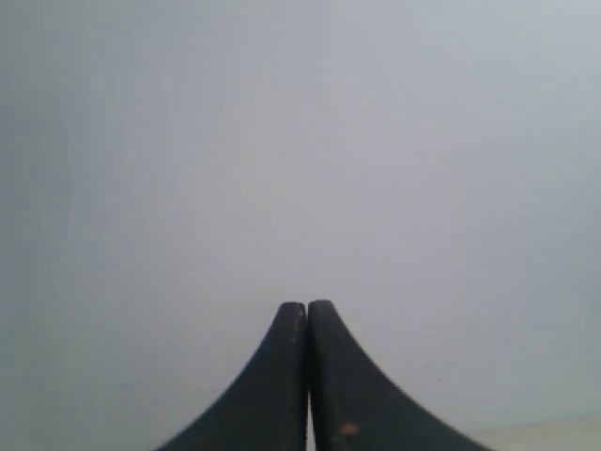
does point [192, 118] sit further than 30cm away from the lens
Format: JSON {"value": true}
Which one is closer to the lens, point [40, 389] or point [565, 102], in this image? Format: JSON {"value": "point [565, 102]"}
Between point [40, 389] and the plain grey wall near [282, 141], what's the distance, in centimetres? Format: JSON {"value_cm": 54.5}
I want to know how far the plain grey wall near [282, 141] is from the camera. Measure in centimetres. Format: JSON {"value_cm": 67.8}
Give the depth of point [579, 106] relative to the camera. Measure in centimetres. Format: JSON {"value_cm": 63.7}
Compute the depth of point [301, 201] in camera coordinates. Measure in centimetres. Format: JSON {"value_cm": 67.8}
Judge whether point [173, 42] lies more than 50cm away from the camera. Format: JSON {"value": true}
